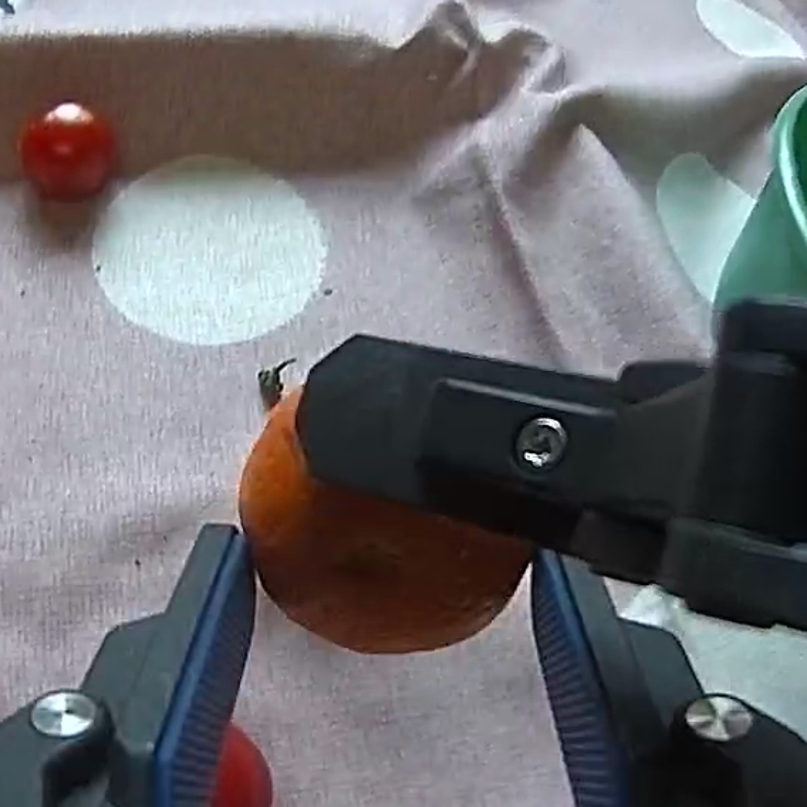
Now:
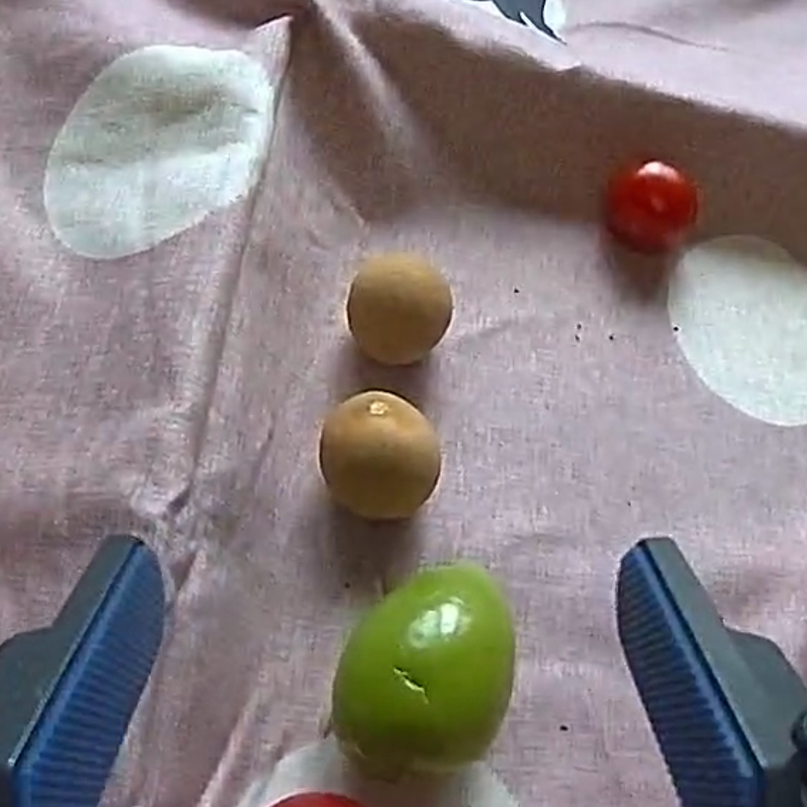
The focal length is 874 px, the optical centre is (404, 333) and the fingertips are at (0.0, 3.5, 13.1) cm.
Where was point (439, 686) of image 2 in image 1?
out of view
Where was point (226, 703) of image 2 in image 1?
out of view
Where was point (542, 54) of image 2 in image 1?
out of view
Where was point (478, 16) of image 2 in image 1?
out of view
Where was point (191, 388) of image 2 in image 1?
out of view
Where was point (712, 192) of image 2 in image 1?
[145, 121]
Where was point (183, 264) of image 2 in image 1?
out of view
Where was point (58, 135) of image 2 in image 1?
out of view
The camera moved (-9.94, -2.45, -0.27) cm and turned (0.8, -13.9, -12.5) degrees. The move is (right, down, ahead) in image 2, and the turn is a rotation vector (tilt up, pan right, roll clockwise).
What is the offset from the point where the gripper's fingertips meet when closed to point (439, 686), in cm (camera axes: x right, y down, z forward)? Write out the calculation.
In image 1: out of view, so can't triangulate
Depth: about 14.0 cm
Right of the camera: about 0.6 cm
Down from the camera: about 6.0 cm
Offset = (right, down, depth) - fingertips = (0.6, 6.0, 14.0) - (0.0, 3.5, 13.1) = (0.6, 2.5, 0.9) cm
Between the fingers? no
